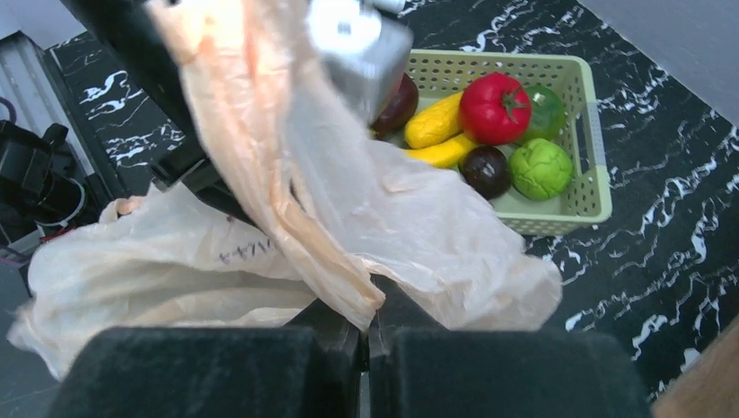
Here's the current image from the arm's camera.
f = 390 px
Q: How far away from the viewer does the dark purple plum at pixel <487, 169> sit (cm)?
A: 43.7
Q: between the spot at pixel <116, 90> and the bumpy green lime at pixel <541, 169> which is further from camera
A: spot at pixel <116, 90>
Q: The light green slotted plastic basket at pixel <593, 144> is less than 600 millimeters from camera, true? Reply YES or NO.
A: YES
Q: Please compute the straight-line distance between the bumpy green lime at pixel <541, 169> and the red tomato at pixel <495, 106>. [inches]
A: 3.4
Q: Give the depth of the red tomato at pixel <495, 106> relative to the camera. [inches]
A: 16.5
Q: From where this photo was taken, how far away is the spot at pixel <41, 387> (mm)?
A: 422
